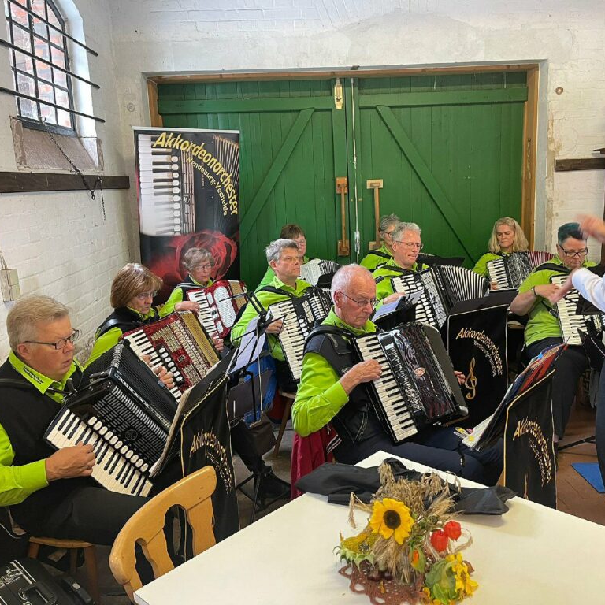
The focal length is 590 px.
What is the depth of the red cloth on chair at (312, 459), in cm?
252.0
